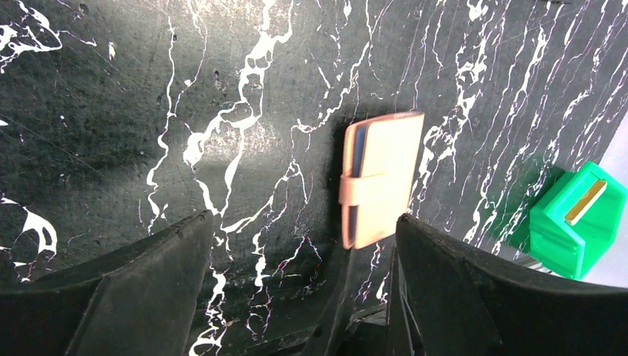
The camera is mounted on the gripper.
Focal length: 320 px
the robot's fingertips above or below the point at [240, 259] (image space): above
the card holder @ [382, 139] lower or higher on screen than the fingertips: higher
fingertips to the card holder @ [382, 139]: 11.8 cm
